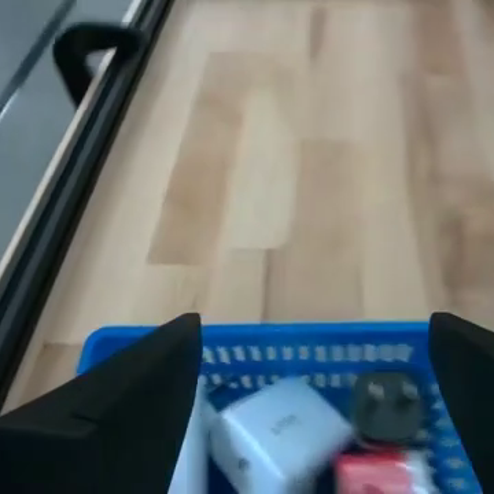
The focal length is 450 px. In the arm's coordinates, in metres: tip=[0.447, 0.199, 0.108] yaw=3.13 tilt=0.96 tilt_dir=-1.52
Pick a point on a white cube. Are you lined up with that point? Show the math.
White cube: at (273, 428)
Spot straight below the gripper: (322, 414)
Gap right in the picture ≈ -0.019 m
Gap up in the picture ≈ -0.006 m
Picture right, in the arm's axes = (cos(yaw), sin(yaw)) = (cos(3.13), sin(3.13)) = (-1.000, 0.012)
Picture up, in the arm's axes = (-sin(yaw), cos(yaw)) = (-0.012, -1.000)
Move = gap right × picture right + gap up × picture up = -0.019 × (-1.000, 0.012) + (-0.006) × (-0.012, -1.000) = (0.019, 0.006) m
Goal = tip + move = (0.447, 0.199) + (0.019, 0.006) = (0.466, 0.205) m
Length of the move = √(0.019² + 0.006²) = 0.01992 m
Lined up (within 0.02 m)? 0.01992 < 0.02, so yes
